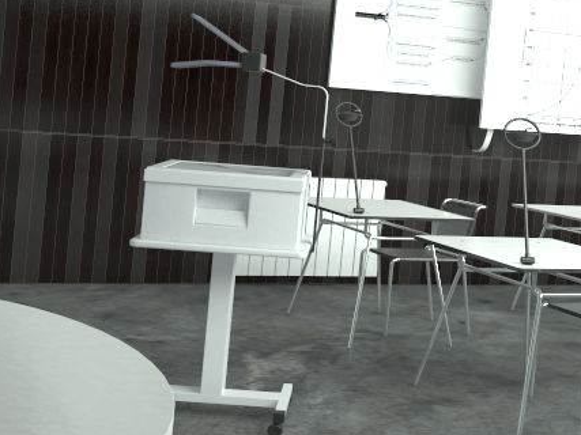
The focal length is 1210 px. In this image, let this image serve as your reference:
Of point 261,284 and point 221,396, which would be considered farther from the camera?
point 261,284

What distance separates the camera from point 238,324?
6.37 m

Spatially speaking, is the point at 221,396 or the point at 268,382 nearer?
the point at 221,396

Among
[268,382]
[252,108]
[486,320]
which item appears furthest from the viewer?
[252,108]

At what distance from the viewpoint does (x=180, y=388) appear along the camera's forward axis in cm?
465

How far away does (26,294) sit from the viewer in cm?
685

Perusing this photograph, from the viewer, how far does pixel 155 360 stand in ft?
17.9

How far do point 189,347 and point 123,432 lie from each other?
4.04 meters

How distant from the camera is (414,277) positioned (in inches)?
316

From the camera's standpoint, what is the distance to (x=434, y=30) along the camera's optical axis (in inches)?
307

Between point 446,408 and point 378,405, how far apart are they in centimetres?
28

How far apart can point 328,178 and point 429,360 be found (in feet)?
6.95

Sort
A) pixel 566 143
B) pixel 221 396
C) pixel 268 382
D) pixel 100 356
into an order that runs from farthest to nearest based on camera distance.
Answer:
1. pixel 566 143
2. pixel 268 382
3. pixel 221 396
4. pixel 100 356

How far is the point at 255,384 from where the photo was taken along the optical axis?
514 centimetres

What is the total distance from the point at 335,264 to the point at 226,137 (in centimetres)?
107

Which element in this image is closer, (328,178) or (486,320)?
(486,320)

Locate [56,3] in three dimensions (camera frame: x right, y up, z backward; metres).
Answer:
(-1.34, 1.23, -7.01)

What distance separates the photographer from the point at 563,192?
328 inches

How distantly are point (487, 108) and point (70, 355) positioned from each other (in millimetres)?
5924

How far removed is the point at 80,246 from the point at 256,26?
5.53 ft

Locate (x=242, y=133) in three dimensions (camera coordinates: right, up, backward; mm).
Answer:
(-290, 518, -7481)

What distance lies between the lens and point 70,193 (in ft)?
23.6

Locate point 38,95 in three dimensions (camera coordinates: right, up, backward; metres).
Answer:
(-1.43, 0.70, -7.04)
